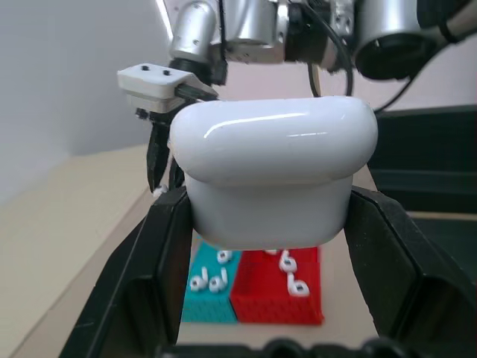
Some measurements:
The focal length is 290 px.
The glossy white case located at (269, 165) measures 4.7 centimetres across.
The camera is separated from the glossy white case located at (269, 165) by 7.3 centimetres.
